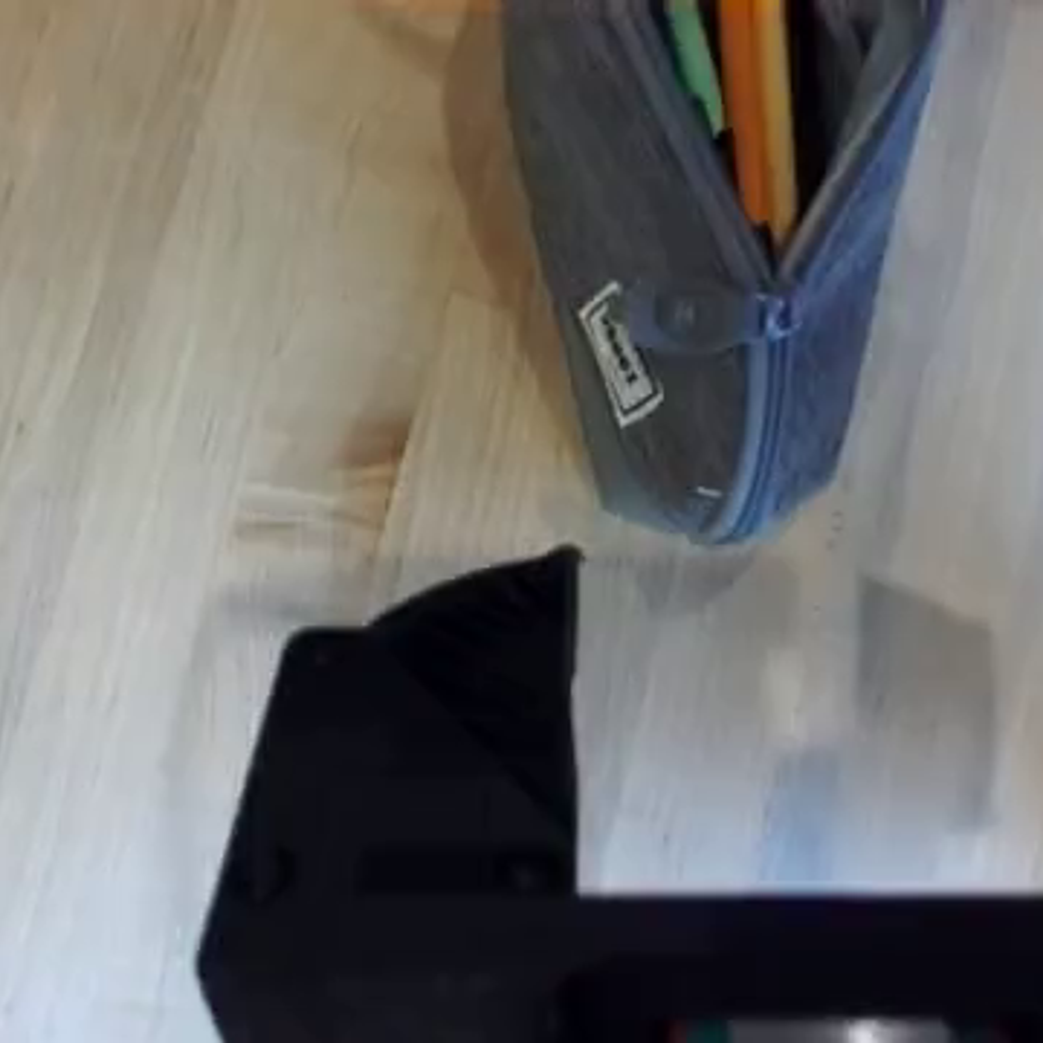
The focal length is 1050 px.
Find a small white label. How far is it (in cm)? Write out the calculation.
Pixel: (635, 392)
Edges: (595, 297), (644, 415)
Span in pixels = √((644 - 595)² + (415 - 297)²) = 128 px
Real span ≈ 3.8 cm
Distance from the camera = focal length · real span / span in pixels = 1050 · 3.8 / 128 = 31.2 cm
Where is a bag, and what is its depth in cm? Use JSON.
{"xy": [714, 334], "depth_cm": 26.1}
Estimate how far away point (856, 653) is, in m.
0.335
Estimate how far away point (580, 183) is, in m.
0.300
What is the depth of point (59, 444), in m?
0.333
